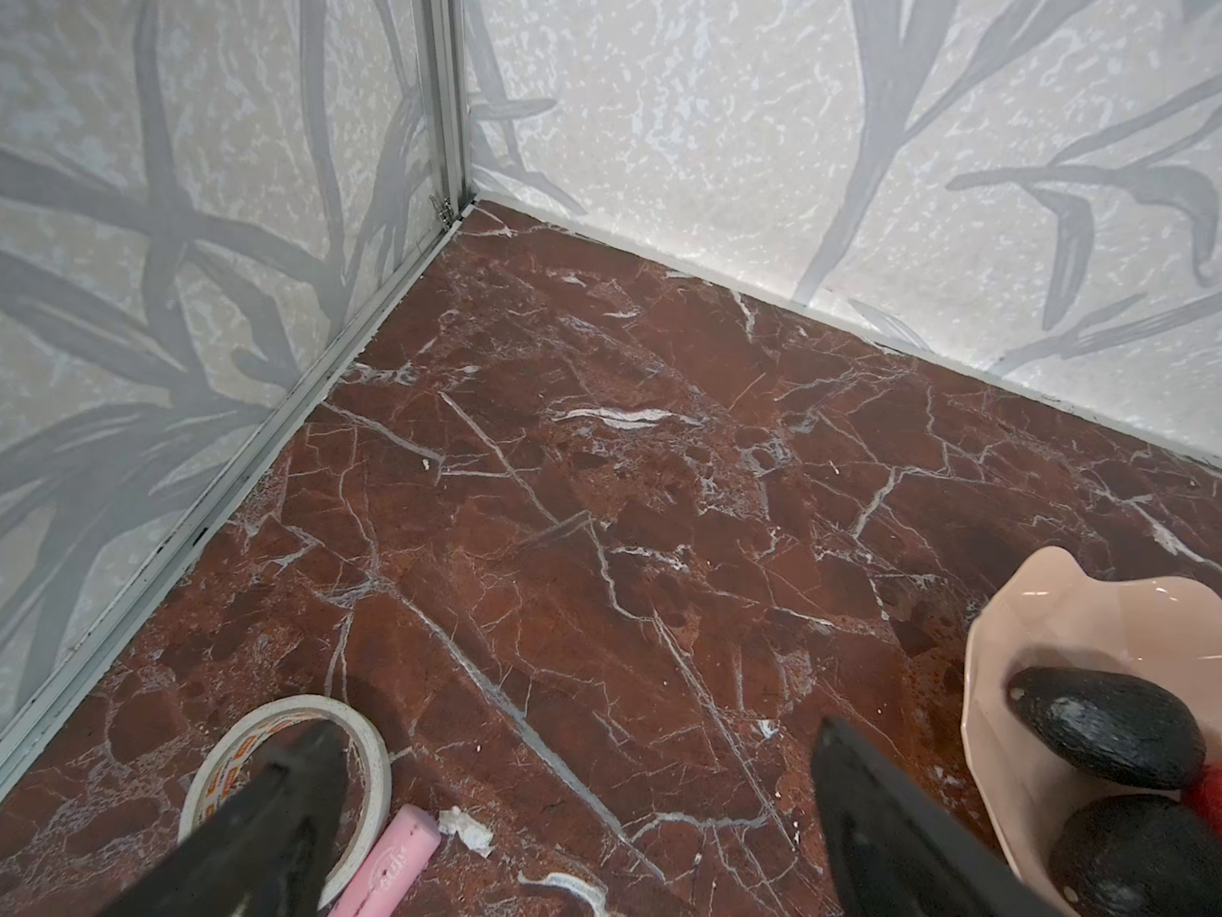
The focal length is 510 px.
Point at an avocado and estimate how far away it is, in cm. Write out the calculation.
Position in the image: (1111, 720)
Opposite edges: (1090, 772), (1120, 674)
Size in the image = √((1120 - 1090)² + (772 - 674)²) = 102 px
True size ≈ 5.6 cm
Depth = focal length · true size / size in the image = 510 · 5.6 / 102 = 28.0 cm
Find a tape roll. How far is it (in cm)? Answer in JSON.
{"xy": [215, 781], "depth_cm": 25.6}
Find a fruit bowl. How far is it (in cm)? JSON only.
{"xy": [1152, 628], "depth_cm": 33.0}
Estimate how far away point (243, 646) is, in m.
0.30
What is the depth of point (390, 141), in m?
0.47
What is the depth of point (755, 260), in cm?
52.7
